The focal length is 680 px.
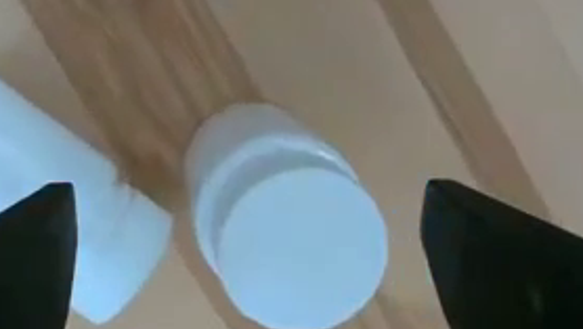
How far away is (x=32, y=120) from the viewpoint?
0.576 feet

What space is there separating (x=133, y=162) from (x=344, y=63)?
7.1cm

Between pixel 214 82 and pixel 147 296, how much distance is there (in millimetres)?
70

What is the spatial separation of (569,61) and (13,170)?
17.0 cm

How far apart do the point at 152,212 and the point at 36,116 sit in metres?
0.044

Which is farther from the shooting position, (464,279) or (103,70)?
(103,70)

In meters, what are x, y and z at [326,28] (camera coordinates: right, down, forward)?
(0.010, -0.041, 0.204)

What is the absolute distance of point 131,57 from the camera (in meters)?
0.194

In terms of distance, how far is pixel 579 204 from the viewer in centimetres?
23.6

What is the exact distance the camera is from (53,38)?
18.8 cm

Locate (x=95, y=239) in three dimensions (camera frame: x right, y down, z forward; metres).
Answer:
(-0.053, 0.020, 0.179)

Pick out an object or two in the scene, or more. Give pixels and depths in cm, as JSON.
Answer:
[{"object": "upright bottle", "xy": [292, 227], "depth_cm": 14.1}]

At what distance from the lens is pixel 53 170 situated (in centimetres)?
17.1

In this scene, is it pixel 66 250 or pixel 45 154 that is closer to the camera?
pixel 66 250

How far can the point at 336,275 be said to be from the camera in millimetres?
146

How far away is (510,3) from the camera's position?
8.44 inches

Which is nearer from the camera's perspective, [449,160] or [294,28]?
[294,28]

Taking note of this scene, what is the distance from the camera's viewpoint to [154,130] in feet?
0.659
